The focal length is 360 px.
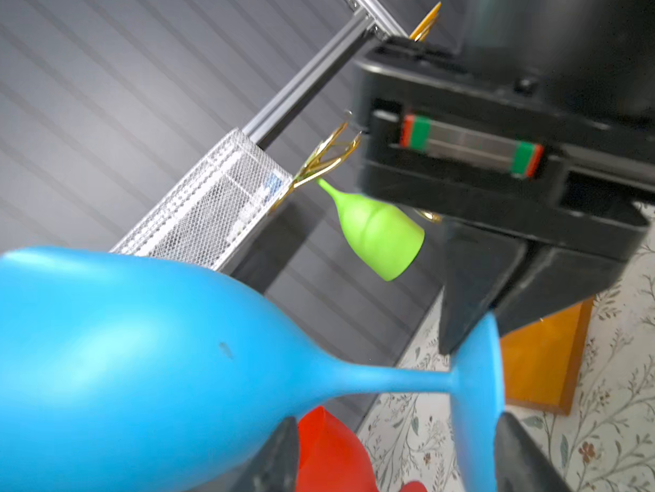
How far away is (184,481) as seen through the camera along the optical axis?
0.124 meters

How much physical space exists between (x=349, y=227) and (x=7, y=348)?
1.165 ft

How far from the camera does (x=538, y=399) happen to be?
13.59 inches

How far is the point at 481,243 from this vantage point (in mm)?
83

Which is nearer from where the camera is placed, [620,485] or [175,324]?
[175,324]

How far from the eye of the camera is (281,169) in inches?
22.25

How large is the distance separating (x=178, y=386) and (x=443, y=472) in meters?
0.424

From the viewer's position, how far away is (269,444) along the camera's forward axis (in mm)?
86

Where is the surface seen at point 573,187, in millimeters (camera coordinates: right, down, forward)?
(58, -13, 75)

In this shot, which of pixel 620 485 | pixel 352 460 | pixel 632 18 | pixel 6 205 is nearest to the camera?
pixel 632 18

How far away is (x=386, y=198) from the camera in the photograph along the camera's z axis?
82 mm

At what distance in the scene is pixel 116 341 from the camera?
0.381 feet

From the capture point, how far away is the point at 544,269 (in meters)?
0.084

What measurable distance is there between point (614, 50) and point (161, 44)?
2.365 ft

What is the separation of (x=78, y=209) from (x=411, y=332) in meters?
0.591

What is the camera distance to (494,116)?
6.7 centimetres

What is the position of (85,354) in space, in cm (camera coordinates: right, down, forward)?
(-6.4, 2.7, 11.4)

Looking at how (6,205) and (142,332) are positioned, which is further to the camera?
(6,205)

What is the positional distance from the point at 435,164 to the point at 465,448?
99mm

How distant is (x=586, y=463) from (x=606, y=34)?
0.365 meters

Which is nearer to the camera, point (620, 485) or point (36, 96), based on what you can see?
point (620, 485)

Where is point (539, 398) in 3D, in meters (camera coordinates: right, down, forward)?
(0.221, 0.149, 0.345)

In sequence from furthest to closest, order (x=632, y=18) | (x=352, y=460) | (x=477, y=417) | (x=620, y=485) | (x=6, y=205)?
(x=6, y=205) > (x=352, y=460) > (x=620, y=485) > (x=477, y=417) > (x=632, y=18)
